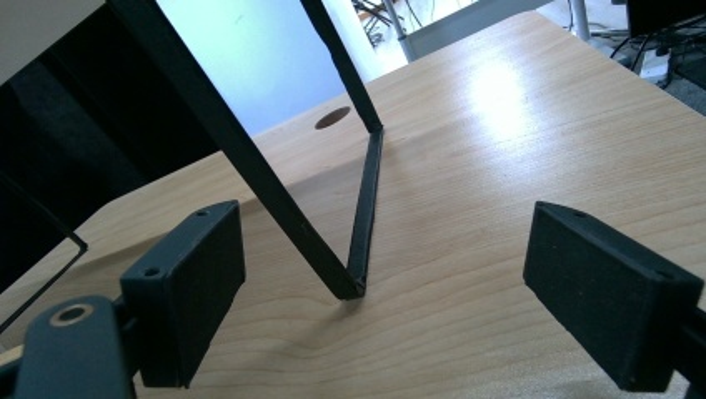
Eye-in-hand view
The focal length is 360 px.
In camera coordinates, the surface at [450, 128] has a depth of 28.0cm.
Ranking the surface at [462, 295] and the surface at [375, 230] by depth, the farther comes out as the surface at [375, 230].
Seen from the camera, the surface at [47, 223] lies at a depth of 126.0cm.
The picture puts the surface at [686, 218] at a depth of 13.5cm.
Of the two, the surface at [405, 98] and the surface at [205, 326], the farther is the surface at [405, 98].
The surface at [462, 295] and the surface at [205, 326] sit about 11.1cm from each other.
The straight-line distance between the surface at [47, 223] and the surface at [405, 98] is 144.2cm.
